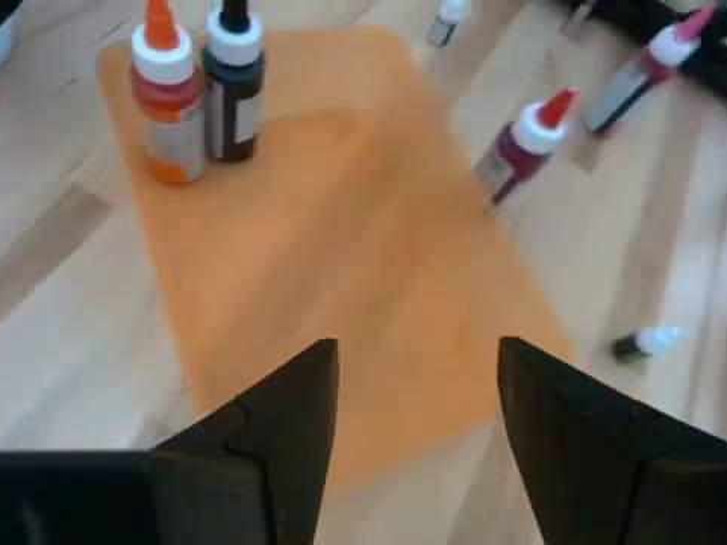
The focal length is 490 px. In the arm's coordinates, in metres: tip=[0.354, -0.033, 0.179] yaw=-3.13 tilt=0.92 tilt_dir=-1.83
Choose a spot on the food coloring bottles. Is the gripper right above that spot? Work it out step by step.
Food coloring bottles: at (200, 93)
Where the gripper would land: (286, 478)
Error right in the image ≈ -0.076 m
Error up in the image ≈ 0.177 m
Image right, in the arm's axes = (cos(yaw), sin(yaw)) = (cos(-3.13), sin(-3.13)) = (-1.000, -0.012)
Image up, in the arm's axes = (-sin(yaw), cos(yaw)) = (0.012, -1.000)
Move = error right * image right + error up * image up = -0.076 * (-1.000, -0.012) + 0.177 * (0.012, -1.000) = (0.078, -0.176) m
Target = tip + move = (0.354, -0.033) + (0.078, -0.176) = (0.432, -0.209) m
Distance to move = sqrt(0.078^2 + (-0.176)^2) = 0.193 m
Lined up (within 0.02 m)? 0.193 >= 0.02, so no
